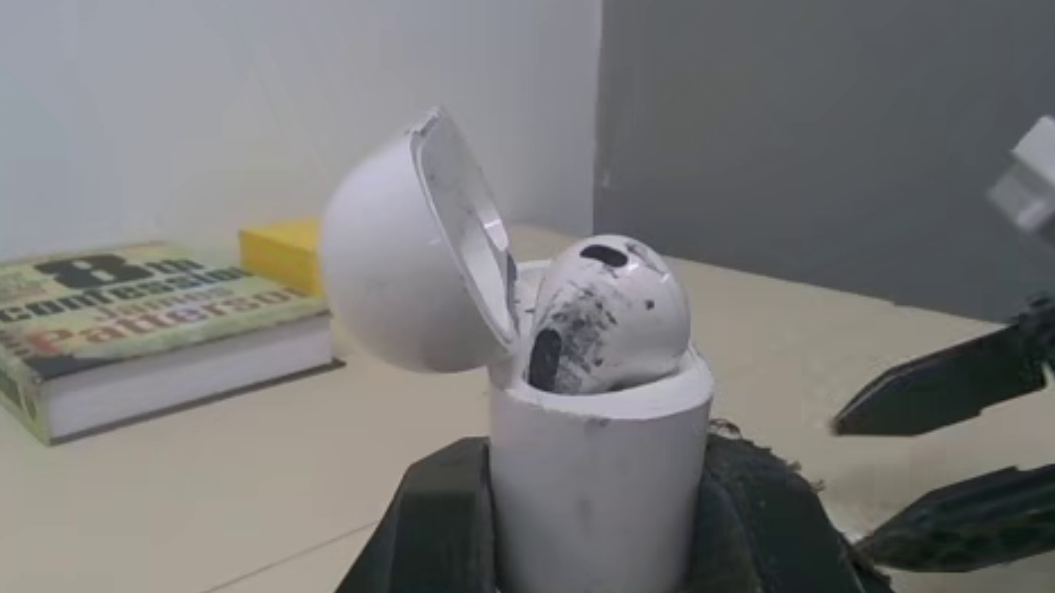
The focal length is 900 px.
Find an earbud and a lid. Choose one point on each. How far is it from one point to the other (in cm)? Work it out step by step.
Earbud: pixel (610, 322), depth ~ 7.7 cm
Lid: pixel (417, 272), depth ~ 7.1 cm
Gap in the image plane ~ 1.6 cm
Depth gap = 7.7 - 7.1 = 0.6 cm
Distance = sqrt(gap in the image plane**2 + depth gap**2) = sqrt(1.6**2 + 0.6**2) = 1.7 cm
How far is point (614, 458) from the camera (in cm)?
7.5
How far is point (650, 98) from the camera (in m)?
0.878
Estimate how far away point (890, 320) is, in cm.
63.7
